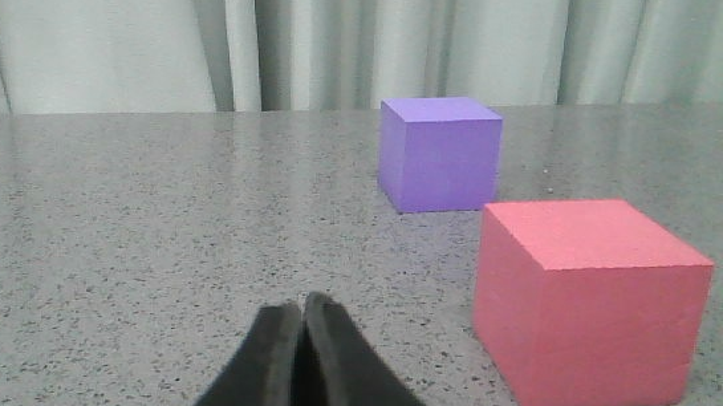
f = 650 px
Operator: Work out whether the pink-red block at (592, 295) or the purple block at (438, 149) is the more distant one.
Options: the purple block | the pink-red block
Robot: the purple block
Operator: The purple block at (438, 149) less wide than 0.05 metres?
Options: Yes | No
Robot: No
